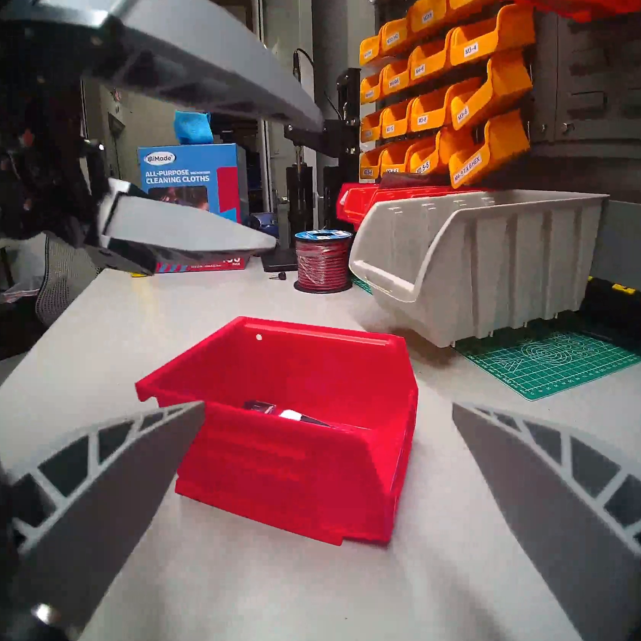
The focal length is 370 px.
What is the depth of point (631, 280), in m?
0.329
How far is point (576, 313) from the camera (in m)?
0.469
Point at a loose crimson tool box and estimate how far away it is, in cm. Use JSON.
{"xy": [296, 428], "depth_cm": 16.2}
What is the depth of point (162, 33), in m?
0.083
